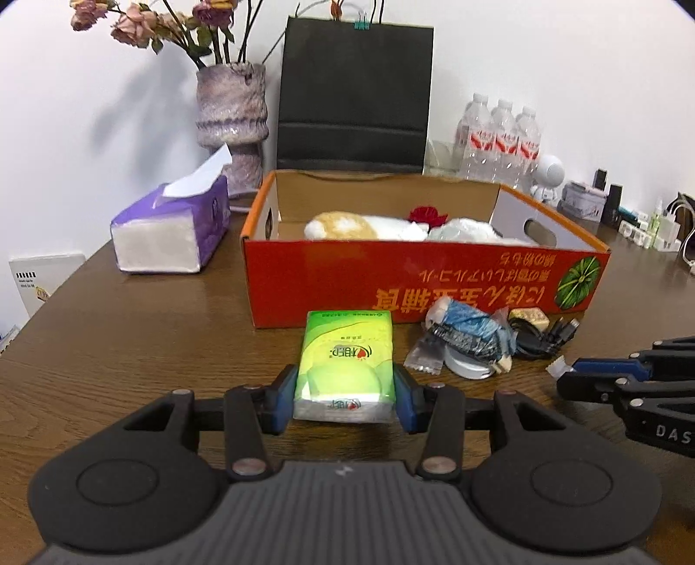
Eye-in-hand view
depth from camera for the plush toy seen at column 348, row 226 261mm.
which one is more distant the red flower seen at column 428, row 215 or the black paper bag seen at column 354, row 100 The black paper bag.
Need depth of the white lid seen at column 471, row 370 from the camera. 193mm.
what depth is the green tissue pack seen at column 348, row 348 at 164mm.
